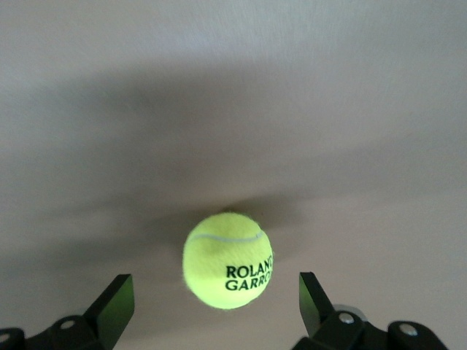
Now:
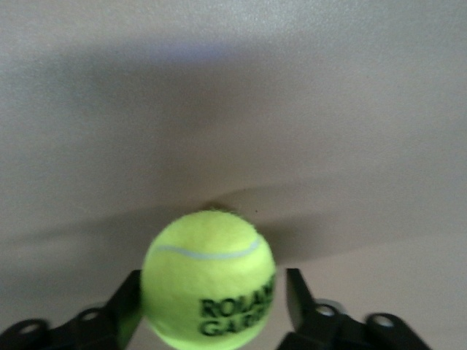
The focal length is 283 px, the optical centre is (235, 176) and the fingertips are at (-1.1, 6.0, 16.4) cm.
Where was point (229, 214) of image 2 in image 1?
[242, 215]
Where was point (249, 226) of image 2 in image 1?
[256, 223]
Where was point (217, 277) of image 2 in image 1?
[236, 253]
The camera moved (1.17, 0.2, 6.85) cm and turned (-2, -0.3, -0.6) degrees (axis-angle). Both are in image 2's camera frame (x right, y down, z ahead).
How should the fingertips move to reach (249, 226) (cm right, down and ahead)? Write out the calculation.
Same point in image 1: (256, 223)
Lens distortion: small
With the camera's turn undone = (256, 223) rotated by (2, 0.3, 0.6) degrees = (257, 213)
Shift in y = 213 - 226 = -13 px
Pixels from centre = 213 - 176 = 37 px
Depth = (focal length * move down - pixels from centre * move ahead) / shift = (283 * 0.2 - 37 * 6.85) / (-13) = (56.6 - 253.45) / (-13) = -196.85 / (-13) = 15.1 cm
Right of the camera = (x - centre x) * depth / focal length = (249 - 235) * 15.1 / 283 = 0.7 cm
Down from the camera = (y - centre y) * depth / focal length = (226 - 176) * 15.1 / 283 = 2.7 cm
Offset = (right, down, depth) - fingertips = (0.7, 2.7, 15.1) - (-1.1, 6.0, 16.4) = (1.8, -3.3, -1.3) cm
Would the fingertips close on that exact spot? no
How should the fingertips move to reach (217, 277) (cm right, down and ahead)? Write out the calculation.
Same point in image 1: (236, 253)
Lens distortion: small
With the camera's turn undone = (236, 253) rotated by (2, 0.3, 0.6) degrees = (237, 243)
Shift in y = 243 - 277 = -34 px
Pixels from centre = 243 - 176 = 67 px
Depth = (focal length * move down - pixels from centre * move ahead) / shift = (283 * 0.2 - 67 * 6.85) / (-34) = (56.6 - 458.95) / (-34) = -402.35 / (-34) = 11.8 cm
Right of the camera = (x - centre x) * depth / focal length = (217 - 235) * 11.8 / 283 = -0.8 cm
Down from the camera = (y - centre y) * depth / focal length = (277 - 176) * 11.8 / 283 = 4.2 cm
Offset = (right, down, depth) - fingertips = (-0.8, 4.2, 11.8) - (-1.1, 6.0, 16.4) = (0.3, -1.8, -4.6) cm
Would the fingertips close on that exact spot? no
